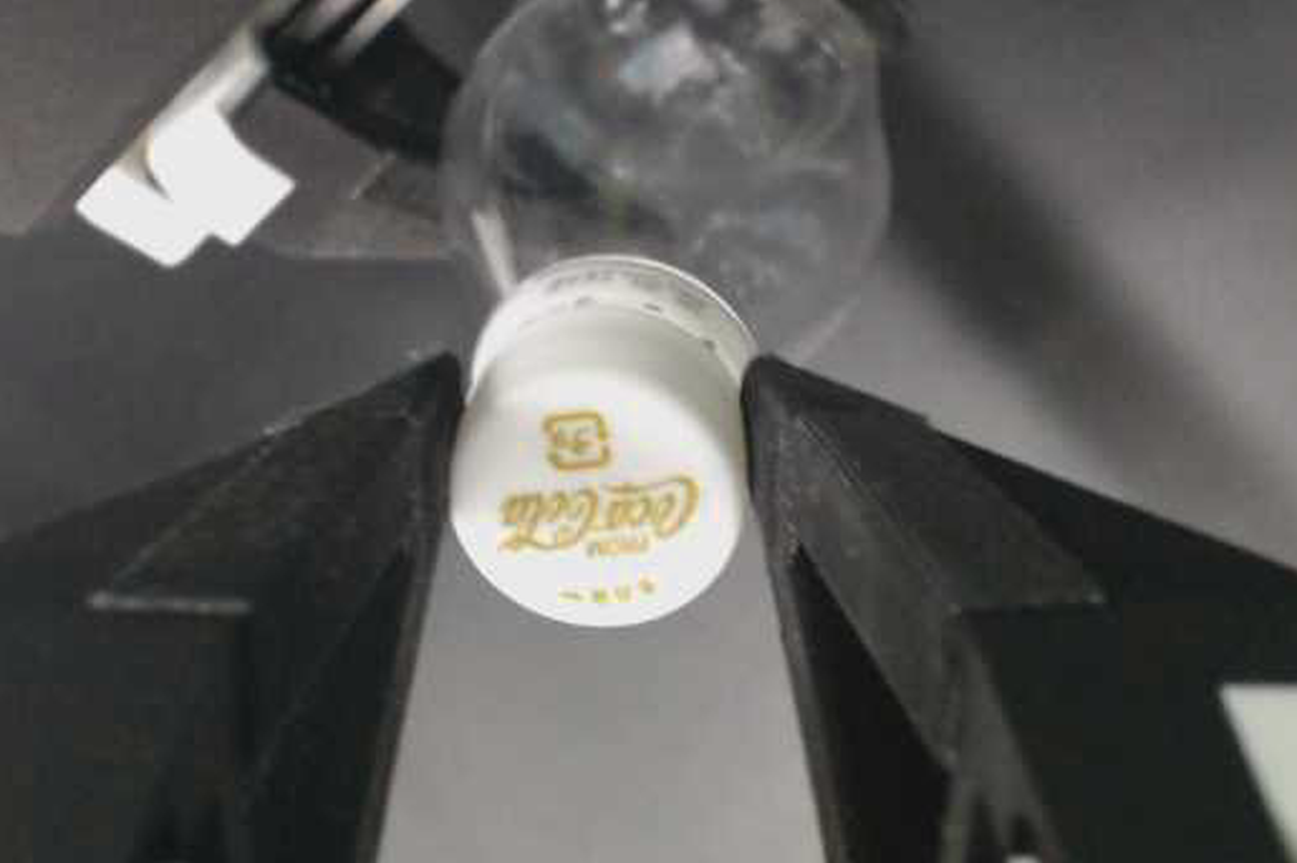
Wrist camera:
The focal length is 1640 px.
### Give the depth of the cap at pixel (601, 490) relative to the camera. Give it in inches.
Estimated at 6.3 in.

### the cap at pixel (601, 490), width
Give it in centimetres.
Somewhere near 2.8 cm.

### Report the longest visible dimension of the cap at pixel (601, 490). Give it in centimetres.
Estimated 3.9 cm.

